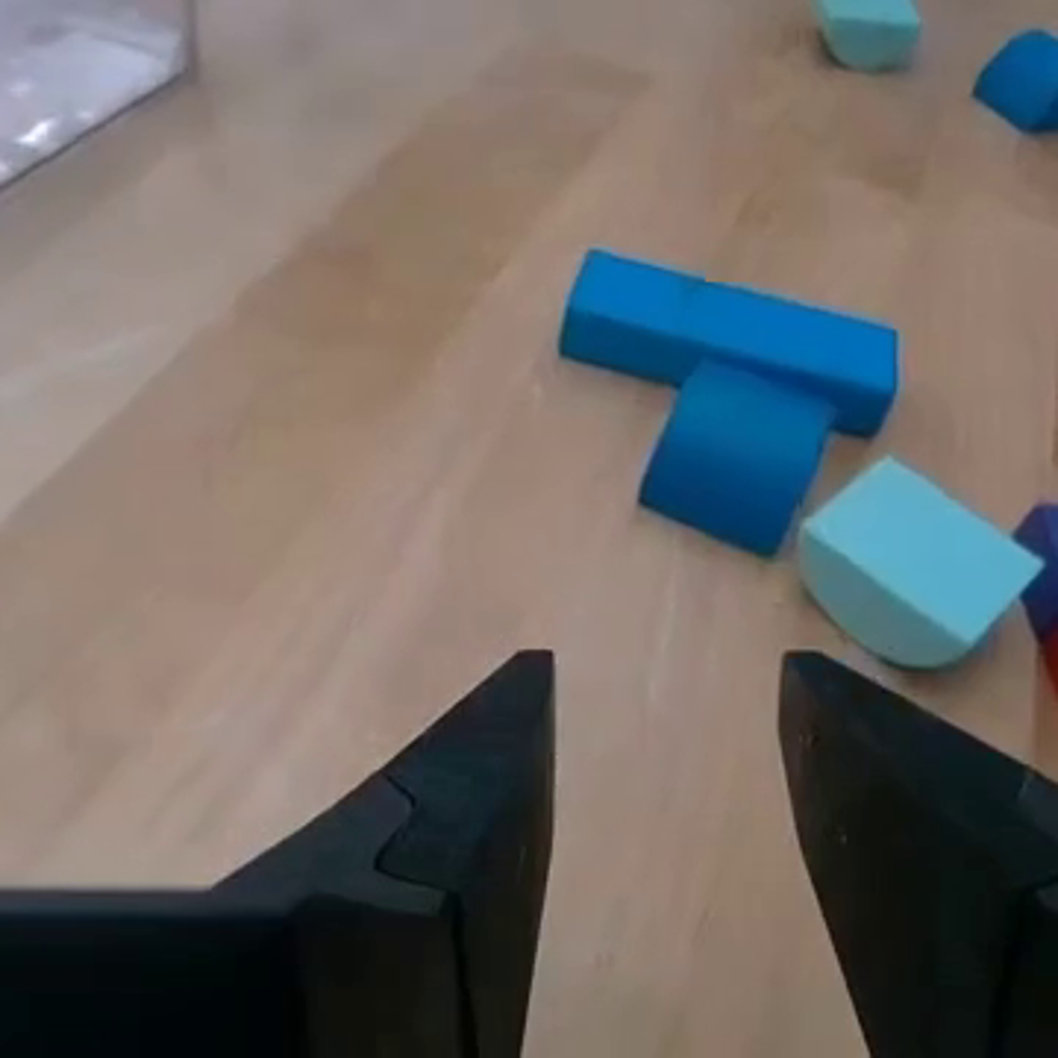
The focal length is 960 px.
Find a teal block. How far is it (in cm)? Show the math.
Position in the image: (912, 571)
Edges: (828, 499), (985, 632)
Apparent span = √((985 - 828)² + (632 - 499)²) = 206 px
Physical span ≈ 3.6 cm
Distance from the camera = focal length · physical span / apparent span = 960 · 3.6 / 206 = 16.8 cm
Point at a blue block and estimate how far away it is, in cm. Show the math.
Position in the image: (736, 456)
Edges: (664, 424), (810, 487)
Apparent span = √((810 - 664)² + (487 - 424)²) = 159 px
Physical span ≈ 3.0 cm
Distance from the camera = focal length · physical span / apparent span = 960 · 3.0 / 159 = 18.1 cm
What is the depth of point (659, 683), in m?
0.17
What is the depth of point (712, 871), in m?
0.15
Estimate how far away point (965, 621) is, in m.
0.16
